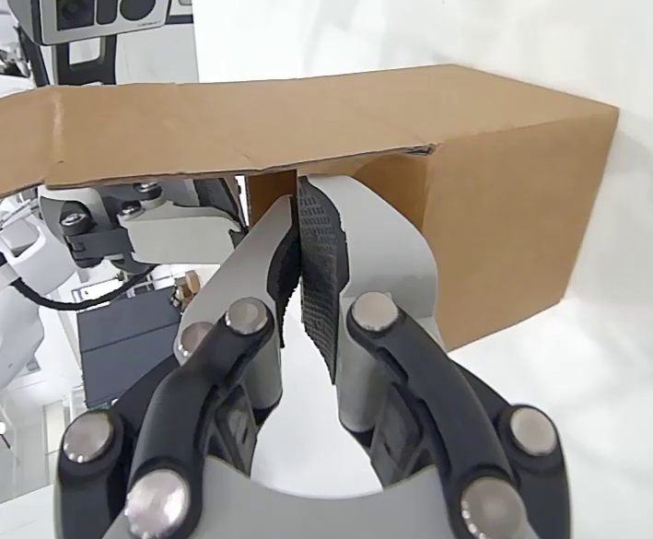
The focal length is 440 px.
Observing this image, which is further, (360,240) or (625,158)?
(625,158)

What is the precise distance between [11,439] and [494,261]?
23.668 feet

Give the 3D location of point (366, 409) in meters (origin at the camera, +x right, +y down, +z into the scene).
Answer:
(0.007, 0.027, 0.090)

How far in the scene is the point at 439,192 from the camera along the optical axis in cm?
11.3

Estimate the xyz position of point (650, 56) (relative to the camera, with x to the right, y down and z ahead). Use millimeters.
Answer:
(98, -63, 121)

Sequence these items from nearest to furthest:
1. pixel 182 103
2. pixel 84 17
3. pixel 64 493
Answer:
1. pixel 64 493
2. pixel 182 103
3. pixel 84 17

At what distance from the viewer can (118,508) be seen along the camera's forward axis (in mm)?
68

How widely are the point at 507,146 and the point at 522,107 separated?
2.6 cm

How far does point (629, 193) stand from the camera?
0.141 m

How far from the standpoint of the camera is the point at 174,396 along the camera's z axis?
0.246 ft

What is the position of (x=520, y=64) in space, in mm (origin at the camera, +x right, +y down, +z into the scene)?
(75, -79, 162)

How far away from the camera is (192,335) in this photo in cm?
8.8

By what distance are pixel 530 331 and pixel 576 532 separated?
9.5cm

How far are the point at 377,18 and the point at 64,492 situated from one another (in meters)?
0.243

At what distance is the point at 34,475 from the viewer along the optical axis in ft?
18.709

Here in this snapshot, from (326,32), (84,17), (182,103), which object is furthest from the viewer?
(326,32)

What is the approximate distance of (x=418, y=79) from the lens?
0.149 meters

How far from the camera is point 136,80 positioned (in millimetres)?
763

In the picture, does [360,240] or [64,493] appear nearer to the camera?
[64,493]

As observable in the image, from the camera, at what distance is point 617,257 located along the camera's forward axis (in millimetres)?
153

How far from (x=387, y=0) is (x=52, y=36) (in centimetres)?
16.4

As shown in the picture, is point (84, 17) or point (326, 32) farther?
point (326, 32)

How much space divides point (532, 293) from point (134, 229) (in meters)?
0.156
